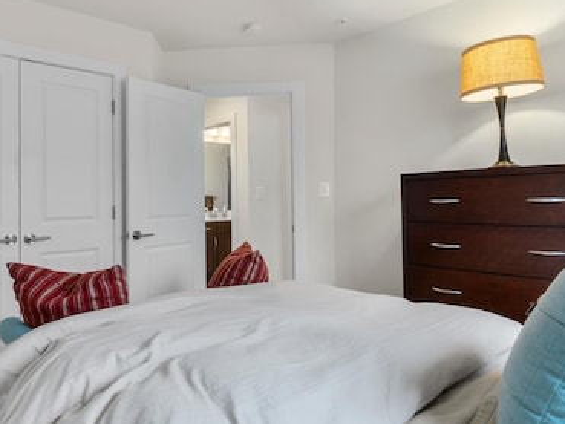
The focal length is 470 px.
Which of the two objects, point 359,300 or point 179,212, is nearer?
point 359,300

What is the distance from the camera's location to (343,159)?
375cm

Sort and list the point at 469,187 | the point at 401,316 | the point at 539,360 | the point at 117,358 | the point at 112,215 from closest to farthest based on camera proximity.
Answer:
the point at 539,360 → the point at 117,358 → the point at 401,316 → the point at 469,187 → the point at 112,215

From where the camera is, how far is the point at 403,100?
3458mm

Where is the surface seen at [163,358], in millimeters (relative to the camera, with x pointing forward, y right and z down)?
(1028, -268, 326)

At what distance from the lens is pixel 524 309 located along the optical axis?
2.37m

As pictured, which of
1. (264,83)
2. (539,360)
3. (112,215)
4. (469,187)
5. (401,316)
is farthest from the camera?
(264,83)

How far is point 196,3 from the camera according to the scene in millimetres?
2938

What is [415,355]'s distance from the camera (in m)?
1.10

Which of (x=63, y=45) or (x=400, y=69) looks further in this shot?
(x=400, y=69)

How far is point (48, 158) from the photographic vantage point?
2833 mm

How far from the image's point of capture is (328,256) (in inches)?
150

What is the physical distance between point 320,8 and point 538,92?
4.56 ft

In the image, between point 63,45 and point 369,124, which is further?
point 369,124

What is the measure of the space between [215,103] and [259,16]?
7.48 feet

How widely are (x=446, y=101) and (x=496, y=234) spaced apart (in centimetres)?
115

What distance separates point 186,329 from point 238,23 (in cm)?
265

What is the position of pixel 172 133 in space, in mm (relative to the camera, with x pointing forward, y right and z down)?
(3411, -824, -579)

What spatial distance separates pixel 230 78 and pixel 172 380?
3.20 metres

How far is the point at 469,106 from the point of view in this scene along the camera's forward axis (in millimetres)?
3161

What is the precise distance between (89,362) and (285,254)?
12.4 feet

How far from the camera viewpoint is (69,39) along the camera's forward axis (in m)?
2.96

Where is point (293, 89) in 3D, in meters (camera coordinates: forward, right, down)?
(3.74, 0.07, -0.97)
